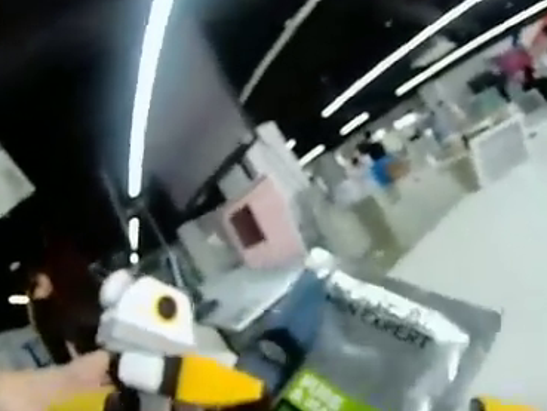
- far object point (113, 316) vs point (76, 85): Point (76, 85).
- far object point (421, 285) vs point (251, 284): Point (251, 284).
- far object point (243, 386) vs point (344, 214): Point (344, 214).
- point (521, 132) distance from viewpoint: 139.2 centimeters.
